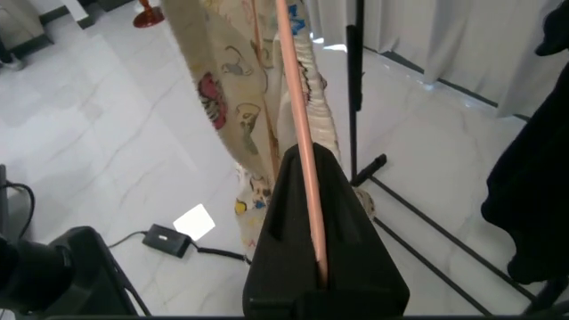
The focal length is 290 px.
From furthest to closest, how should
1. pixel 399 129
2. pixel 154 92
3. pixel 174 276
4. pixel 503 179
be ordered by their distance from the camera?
pixel 154 92 > pixel 399 129 > pixel 174 276 > pixel 503 179

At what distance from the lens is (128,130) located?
5.919ft

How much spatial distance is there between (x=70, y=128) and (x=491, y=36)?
2496 millimetres

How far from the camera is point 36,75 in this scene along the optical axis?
2535 millimetres

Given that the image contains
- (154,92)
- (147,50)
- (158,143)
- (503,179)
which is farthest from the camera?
(147,50)

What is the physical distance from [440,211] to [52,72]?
317.0cm

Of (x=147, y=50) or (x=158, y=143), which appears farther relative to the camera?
(x=147, y=50)

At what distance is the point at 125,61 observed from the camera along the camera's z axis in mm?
2347

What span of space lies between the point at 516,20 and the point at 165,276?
1.76 m

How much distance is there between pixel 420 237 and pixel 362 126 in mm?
627

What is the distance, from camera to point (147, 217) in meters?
1.39

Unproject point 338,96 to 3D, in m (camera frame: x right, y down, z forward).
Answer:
(0.313, -0.364, 1.660)

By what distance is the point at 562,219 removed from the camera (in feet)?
1.70

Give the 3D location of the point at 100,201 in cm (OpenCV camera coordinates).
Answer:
(-97.9, 22.3, 150.3)

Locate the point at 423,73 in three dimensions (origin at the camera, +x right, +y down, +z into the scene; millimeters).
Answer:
(775, -482, 1599)

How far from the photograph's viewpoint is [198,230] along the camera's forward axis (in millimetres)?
1305

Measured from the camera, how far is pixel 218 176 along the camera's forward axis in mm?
1466

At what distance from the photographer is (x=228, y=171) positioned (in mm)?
1483

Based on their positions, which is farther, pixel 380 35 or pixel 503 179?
pixel 380 35

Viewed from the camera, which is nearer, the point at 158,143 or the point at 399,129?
the point at 399,129

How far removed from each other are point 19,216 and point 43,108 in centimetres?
101.8

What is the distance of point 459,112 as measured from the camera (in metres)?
1.42

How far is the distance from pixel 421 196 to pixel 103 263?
1.15m
